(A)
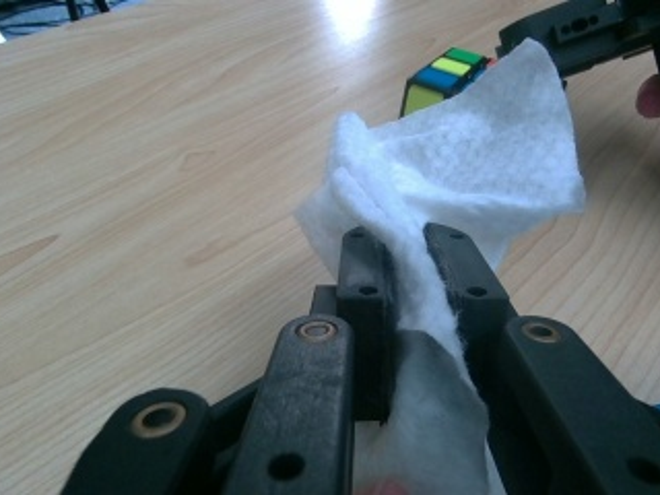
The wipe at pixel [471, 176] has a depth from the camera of 0.12m.
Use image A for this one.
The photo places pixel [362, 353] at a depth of 0.08m.
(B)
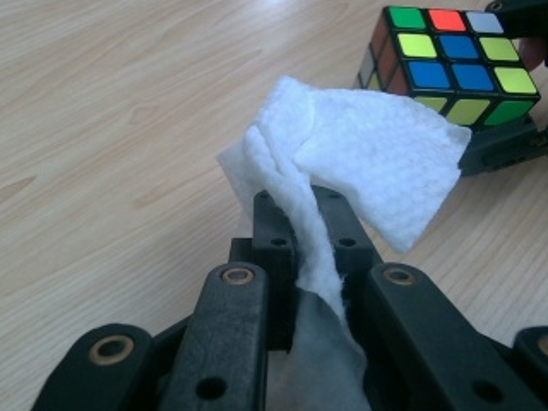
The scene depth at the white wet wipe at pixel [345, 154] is 0.10m.
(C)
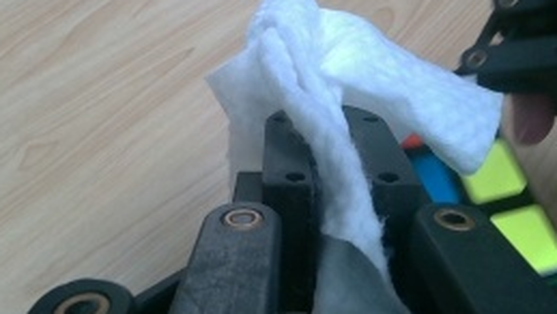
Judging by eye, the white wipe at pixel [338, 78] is 0.10m from the camera.
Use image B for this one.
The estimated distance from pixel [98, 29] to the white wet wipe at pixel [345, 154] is 0.26m.
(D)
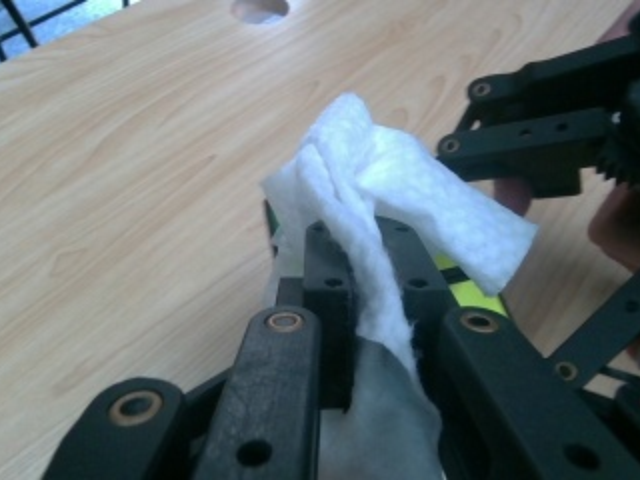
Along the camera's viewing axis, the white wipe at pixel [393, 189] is 0.10m out.
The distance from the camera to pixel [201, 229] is 0.24m.
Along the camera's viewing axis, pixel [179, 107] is 0.29m out.
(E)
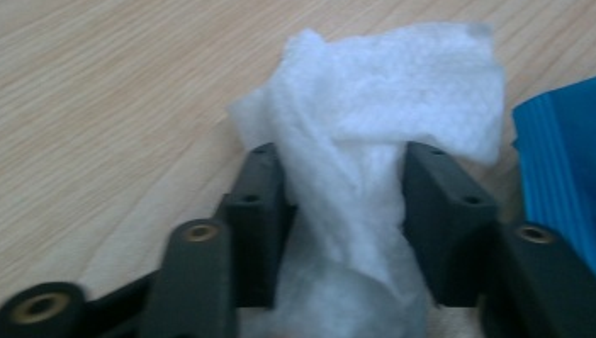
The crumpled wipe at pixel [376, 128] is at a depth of 0.10m.
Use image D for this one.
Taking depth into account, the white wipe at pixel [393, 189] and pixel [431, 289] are 0.03m apart.
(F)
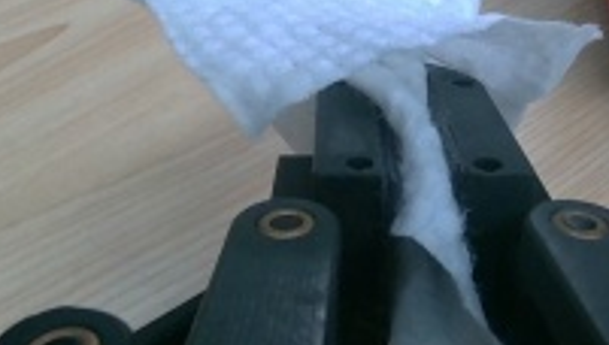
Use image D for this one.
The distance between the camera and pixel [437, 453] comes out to 0.07m.
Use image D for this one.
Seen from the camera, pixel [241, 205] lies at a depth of 0.25m.
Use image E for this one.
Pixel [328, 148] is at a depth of 0.09m.
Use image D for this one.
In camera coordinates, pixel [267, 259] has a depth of 0.23m.
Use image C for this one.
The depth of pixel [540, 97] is 0.15m.
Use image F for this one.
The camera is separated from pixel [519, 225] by 0.08m.
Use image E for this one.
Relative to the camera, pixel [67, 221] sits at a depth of 0.11m.
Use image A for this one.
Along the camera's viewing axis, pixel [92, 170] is 0.24m out.
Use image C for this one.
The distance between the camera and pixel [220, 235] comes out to 0.07m.
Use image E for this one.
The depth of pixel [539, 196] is 0.09m.
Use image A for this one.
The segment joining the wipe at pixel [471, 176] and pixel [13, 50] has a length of 0.34m.
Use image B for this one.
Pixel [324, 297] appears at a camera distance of 0.08m.
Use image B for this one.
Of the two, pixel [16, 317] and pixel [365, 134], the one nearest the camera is pixel [365, 134].
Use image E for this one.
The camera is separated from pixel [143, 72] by 0.13m.
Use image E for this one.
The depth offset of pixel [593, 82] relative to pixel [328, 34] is -0.06m.
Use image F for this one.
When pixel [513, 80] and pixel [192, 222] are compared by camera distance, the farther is pixel [192, 222].
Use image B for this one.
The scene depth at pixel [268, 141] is 0.10m.
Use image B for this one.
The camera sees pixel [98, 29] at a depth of 0.28m.
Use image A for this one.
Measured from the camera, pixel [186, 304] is 0.19m away.
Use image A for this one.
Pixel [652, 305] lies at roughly 0.18m from the camera.
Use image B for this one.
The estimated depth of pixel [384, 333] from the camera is 0.07m.
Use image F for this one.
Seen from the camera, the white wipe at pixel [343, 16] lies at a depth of 0.09m.
